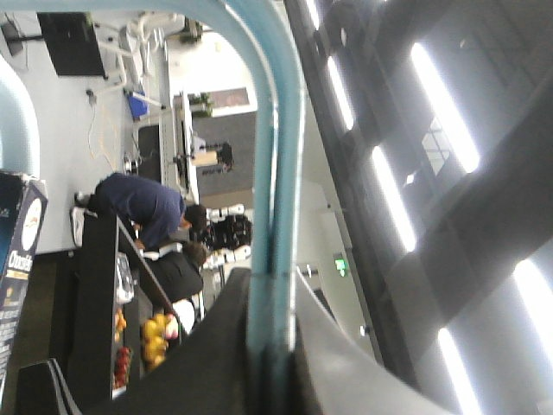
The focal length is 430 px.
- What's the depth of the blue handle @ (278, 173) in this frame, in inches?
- 3.3 inches or so.
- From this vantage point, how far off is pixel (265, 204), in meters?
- I'd say 0.088 meters.
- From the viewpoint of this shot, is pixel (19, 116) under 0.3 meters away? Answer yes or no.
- Yes.
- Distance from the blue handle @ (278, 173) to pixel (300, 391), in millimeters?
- Looks like 39 millimeters.
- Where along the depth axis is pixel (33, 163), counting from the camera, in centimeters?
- It's 23.5 centimeters away.
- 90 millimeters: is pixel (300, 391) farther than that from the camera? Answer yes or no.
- No.
